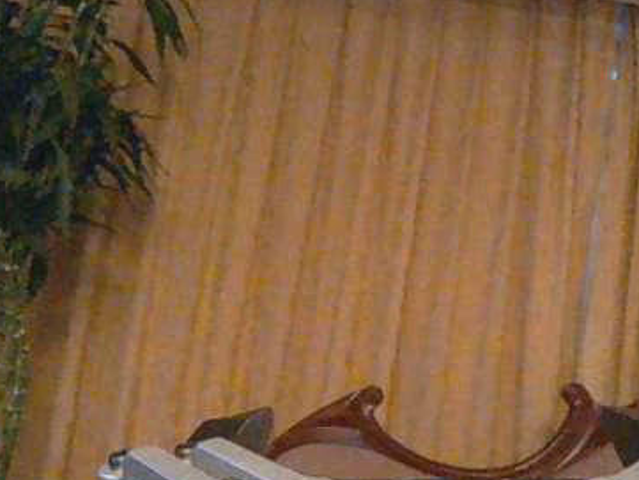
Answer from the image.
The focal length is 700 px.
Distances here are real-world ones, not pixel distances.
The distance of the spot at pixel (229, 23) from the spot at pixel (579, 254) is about 150 centimeters.
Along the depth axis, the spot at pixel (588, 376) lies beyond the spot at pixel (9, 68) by 53 centimeters.
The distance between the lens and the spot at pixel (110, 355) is 247 centimeters.
